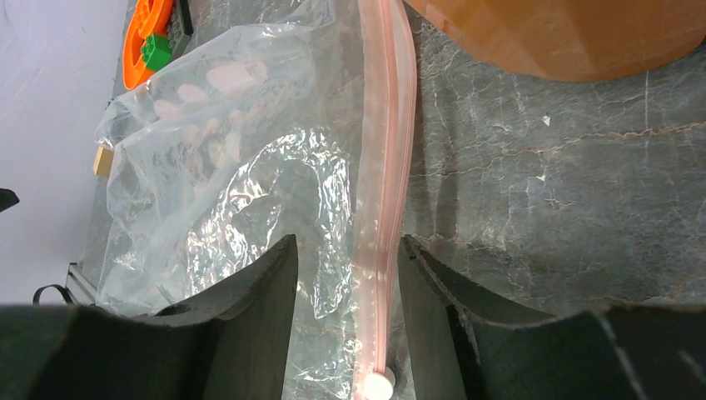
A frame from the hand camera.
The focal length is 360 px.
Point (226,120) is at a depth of 295 millimeters.
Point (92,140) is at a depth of 677 millimeters.
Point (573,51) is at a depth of 105 millimeters.
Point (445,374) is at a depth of 73 millimeters.
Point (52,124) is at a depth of 633 millimeters.
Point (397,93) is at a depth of 194 millimeters.
